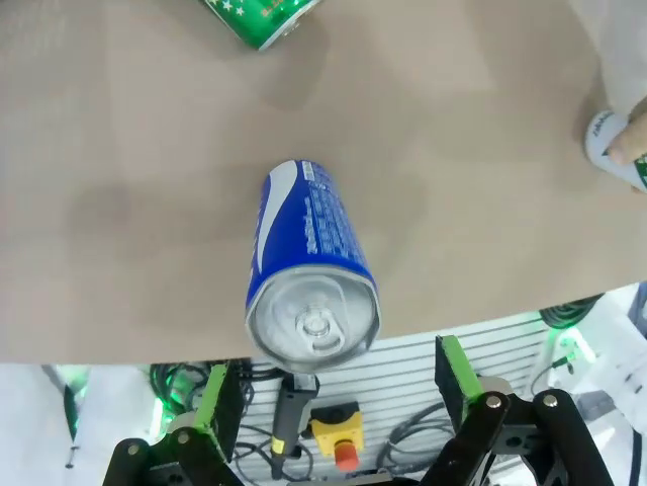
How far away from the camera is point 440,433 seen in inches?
22.88

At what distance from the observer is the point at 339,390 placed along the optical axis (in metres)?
0.48

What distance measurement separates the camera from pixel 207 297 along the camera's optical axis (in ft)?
0.87

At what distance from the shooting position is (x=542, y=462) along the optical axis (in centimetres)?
8.5

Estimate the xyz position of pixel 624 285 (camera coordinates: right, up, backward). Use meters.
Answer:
(0.430, -0.048, -0.387)

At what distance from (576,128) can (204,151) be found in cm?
31.2

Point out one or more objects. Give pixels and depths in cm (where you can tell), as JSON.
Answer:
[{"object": "blue can", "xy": [308, 263]}, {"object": "green can", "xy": [258, 15], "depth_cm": 15.3}]

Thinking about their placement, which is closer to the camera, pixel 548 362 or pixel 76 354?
pixel 76 354

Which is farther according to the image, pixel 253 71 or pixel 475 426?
pixel 253 71

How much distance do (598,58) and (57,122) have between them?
44.1 centimetres

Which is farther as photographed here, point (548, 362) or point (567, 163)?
point (548, 362)

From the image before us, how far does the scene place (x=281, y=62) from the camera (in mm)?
202

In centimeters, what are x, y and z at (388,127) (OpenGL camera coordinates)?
(4.7, 8.3, -23.4)

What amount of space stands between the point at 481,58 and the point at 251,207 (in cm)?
19.7

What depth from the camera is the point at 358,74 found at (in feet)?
0.70

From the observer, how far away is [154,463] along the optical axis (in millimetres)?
91

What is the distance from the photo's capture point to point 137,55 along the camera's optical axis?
0.18m
